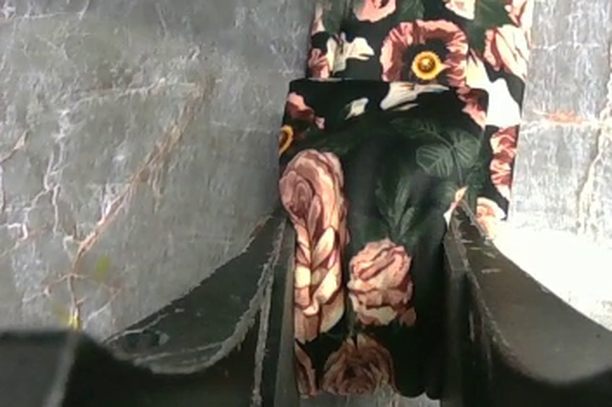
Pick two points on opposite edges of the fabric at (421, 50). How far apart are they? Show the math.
True size ≈ 5.2 cm
Endpoints: (312, 36), (526, 65)
Size in pixels = √((526 − 312)² + (65 − 36)²) = 216 px
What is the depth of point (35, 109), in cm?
15.8
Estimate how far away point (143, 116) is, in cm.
16.0
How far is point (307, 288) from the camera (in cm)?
11.0
